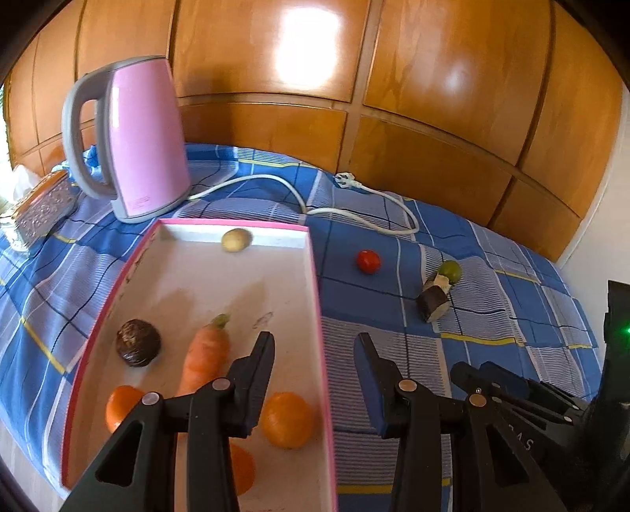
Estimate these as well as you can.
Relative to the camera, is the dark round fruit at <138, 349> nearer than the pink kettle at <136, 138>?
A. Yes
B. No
A
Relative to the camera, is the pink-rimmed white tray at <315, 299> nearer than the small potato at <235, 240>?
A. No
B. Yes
B
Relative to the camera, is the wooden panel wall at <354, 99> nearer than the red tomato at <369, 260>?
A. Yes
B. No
B
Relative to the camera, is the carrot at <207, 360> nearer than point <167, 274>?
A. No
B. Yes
B
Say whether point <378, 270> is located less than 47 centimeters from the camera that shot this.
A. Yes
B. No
A
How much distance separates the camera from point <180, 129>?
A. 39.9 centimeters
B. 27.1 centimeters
B
